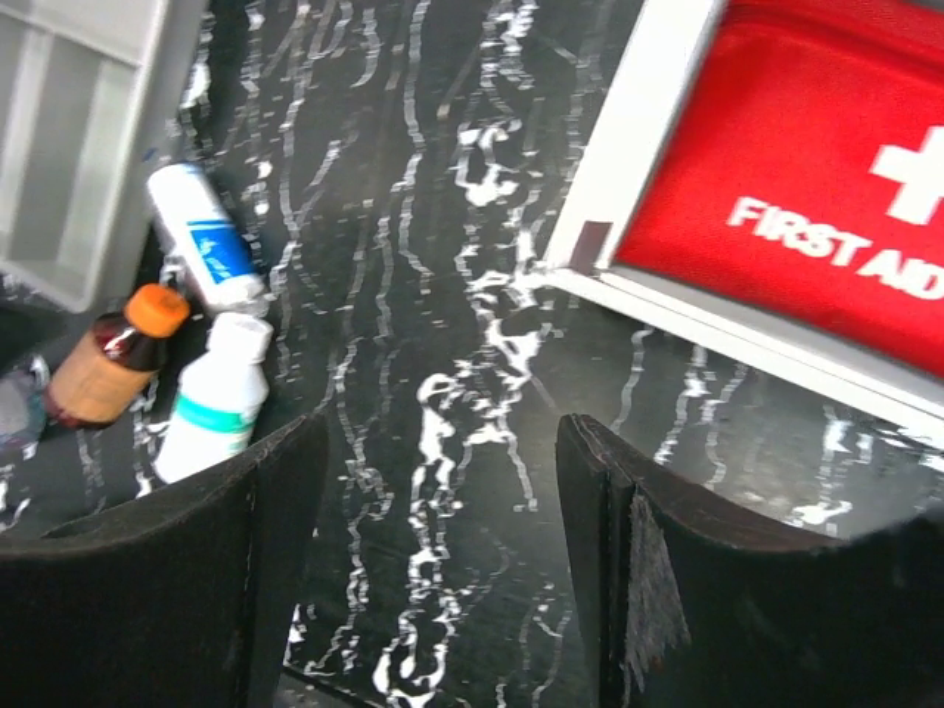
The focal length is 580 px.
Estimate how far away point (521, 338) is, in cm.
30.4
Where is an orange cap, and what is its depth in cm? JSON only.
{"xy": [155, 309], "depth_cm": 32.9}
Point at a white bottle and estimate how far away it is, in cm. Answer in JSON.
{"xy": [224, 390], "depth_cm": 31.5}
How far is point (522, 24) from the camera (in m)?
0.285
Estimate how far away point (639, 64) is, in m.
0.165
